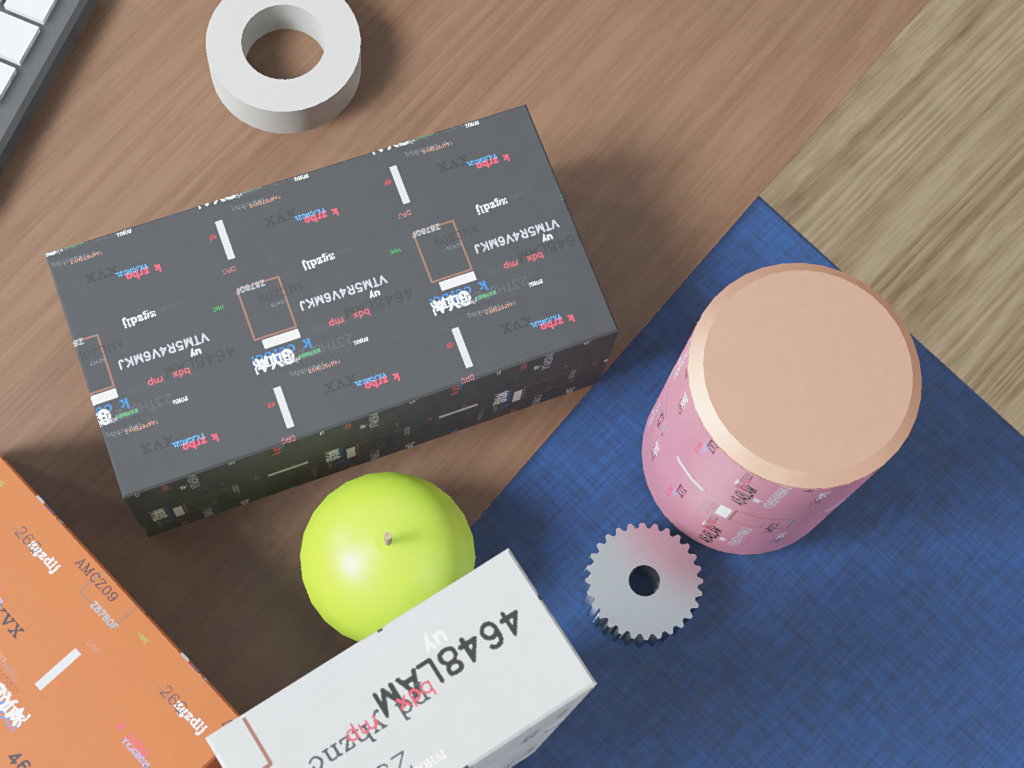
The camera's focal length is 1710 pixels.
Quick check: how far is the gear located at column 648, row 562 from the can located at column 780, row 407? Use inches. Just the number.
4.0

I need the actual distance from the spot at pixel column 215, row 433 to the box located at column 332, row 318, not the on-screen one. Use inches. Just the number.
2.2

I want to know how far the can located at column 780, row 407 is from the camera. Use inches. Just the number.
20.7

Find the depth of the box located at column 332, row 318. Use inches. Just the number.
22.6

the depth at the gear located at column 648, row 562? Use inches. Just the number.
23.7

